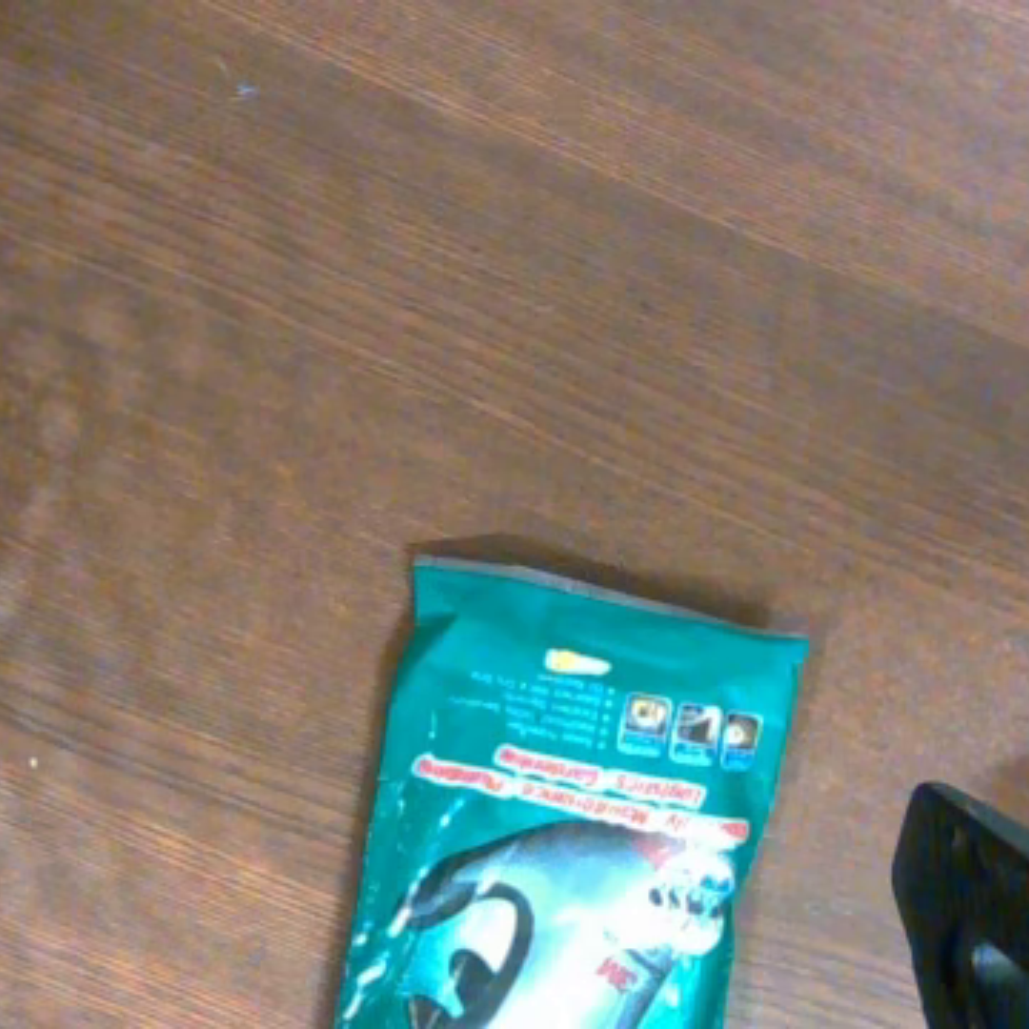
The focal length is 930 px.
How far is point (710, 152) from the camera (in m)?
0.358
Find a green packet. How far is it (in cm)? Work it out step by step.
Location: (593, 704)
Edge pixels: (377, 786), (754, 857)
Apparent span = sqrt((754 - 377)**2 + (857 - 786)**2) = 384 px
True span ~ 13.0 cm
Distance from the camera = focal length * true span / apparent span = 930 * 13.0 / 384 = 31.5 cm
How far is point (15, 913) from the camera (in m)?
0.320
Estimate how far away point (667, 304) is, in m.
0.352
